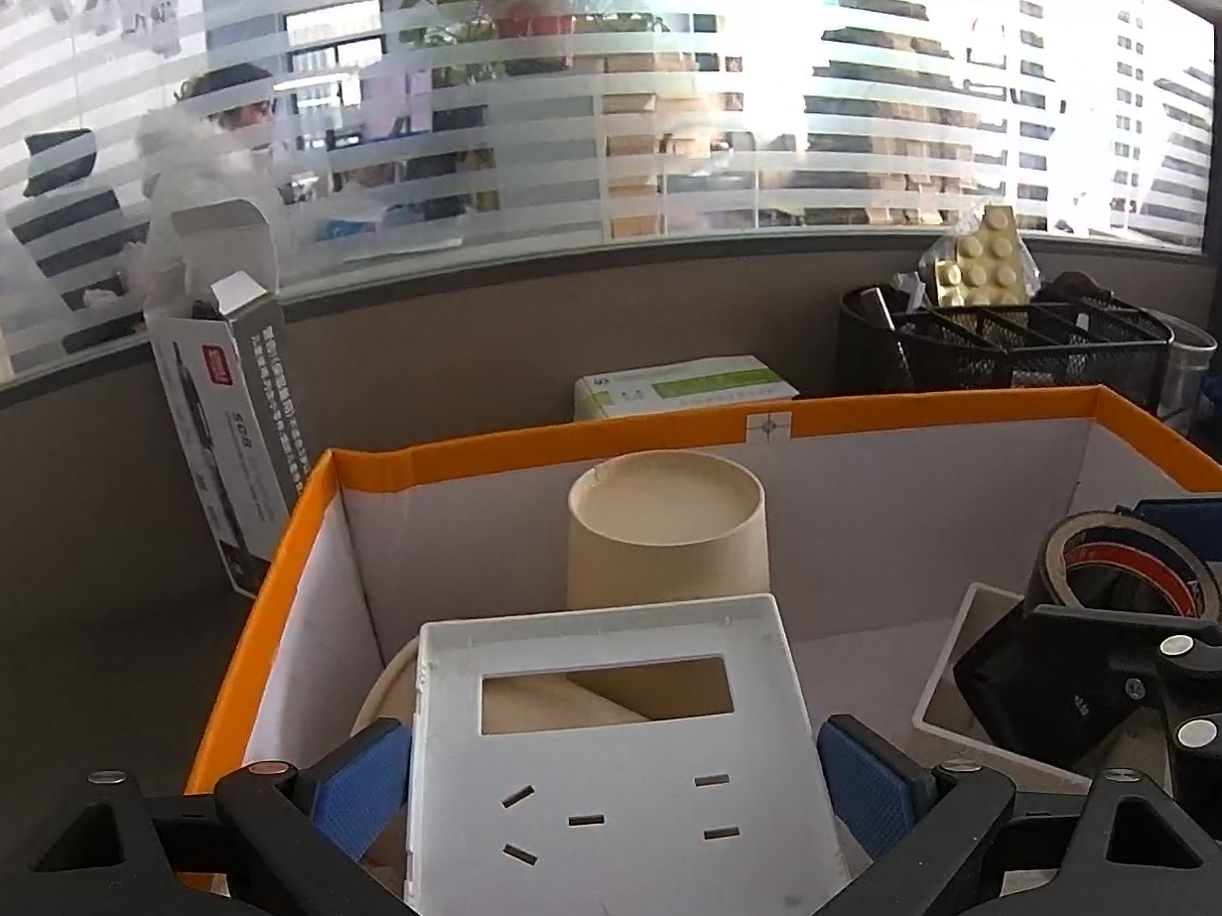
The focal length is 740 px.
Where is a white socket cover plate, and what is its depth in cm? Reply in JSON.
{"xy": [617, 777], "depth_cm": 14.2}
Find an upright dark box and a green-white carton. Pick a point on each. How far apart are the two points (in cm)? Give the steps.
Upright dark box: at (235, 430), depth ≈ 25.2 cm
Green-white carton: at (682, 385), depth ≈ 33.2 cm
Gap in the image plane ≈ 17.7 cm
Depth gap = 33.2 - 25.2 = 8.0 cm
Distance = √(gap in the image plane² + depth gap²) = √(17.7² + 8.0²) = 19.4 cm
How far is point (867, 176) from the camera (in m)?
0.332
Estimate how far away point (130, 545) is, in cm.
31.2
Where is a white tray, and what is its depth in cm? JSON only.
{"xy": [954, 712], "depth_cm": 20.6}
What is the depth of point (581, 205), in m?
0.308
